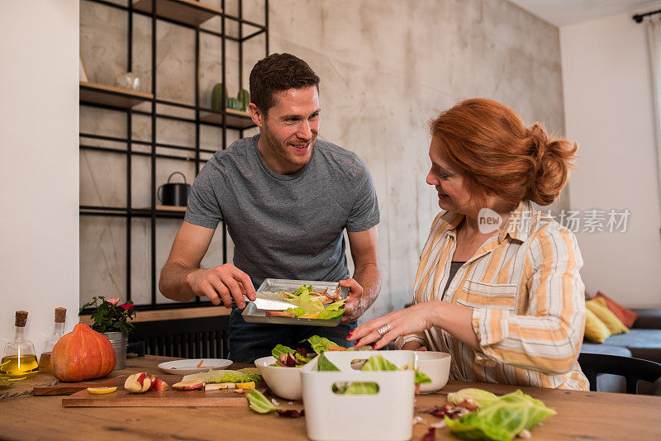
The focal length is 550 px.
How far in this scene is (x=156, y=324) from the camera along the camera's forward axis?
286cm

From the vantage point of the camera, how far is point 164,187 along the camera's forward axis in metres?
3.05

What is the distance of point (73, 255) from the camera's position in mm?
1976

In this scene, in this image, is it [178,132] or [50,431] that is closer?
[50,431]

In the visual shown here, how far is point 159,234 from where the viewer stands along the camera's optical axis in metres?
3.23

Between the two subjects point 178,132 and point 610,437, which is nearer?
point 610,437

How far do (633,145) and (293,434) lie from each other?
661 cm

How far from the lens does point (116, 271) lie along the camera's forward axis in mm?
3055

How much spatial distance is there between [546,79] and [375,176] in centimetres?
344

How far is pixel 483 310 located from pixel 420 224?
3864 millimetres

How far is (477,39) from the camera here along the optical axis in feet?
19.1

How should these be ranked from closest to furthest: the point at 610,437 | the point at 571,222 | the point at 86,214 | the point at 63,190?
1. the point at 610,437
2. the point at 63,190
3. the point at 86,214
4. the point at 571,222

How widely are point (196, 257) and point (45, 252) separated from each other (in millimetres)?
512

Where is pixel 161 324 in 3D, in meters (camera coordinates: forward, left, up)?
(2.88, 0.89, -0.54)

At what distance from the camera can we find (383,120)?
4668 mm

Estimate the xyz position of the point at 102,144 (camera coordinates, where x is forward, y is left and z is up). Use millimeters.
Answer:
(2992, 1246, 412)

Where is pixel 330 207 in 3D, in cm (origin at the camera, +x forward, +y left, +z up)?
(204, 0, 5)

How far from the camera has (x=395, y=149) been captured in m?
4.76

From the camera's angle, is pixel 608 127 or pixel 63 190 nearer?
pixel 63 190

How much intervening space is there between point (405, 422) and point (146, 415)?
54 cm

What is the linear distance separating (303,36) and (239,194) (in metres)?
2.45

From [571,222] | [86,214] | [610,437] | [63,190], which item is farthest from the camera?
[571,222]

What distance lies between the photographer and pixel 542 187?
4.74ft
